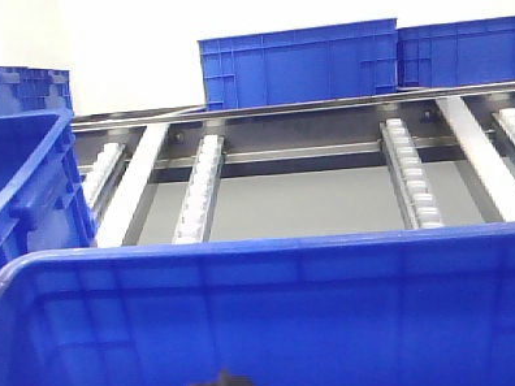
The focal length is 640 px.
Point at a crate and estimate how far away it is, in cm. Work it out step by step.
Pixel: (342, 60)
Opposite edges: (205, 75), (394, 55)
Apparent size = sqrt((394 - 205)**2 + (75 - 55)**2) = 190 px
Physical size ~ 38.7 cm
Distance = focal length * physical size / apparent size = 640 * 38.7 / 190 = 130.4 cm
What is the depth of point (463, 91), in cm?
100.1
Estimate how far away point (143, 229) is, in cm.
86.7
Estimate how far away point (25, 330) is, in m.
0.462
